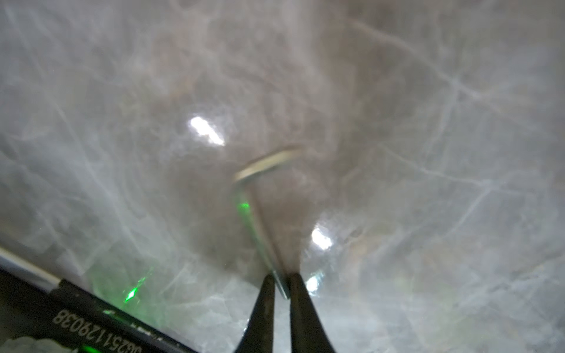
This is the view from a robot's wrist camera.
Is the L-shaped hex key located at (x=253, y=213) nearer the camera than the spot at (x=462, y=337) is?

yes

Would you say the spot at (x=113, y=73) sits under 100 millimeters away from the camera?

yes

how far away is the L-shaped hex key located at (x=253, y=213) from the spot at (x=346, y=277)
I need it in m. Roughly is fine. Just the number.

0.05

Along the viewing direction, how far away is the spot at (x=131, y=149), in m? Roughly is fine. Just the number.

0.07

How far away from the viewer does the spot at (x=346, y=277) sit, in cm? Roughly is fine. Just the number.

9

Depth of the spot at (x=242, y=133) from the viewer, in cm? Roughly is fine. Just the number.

6

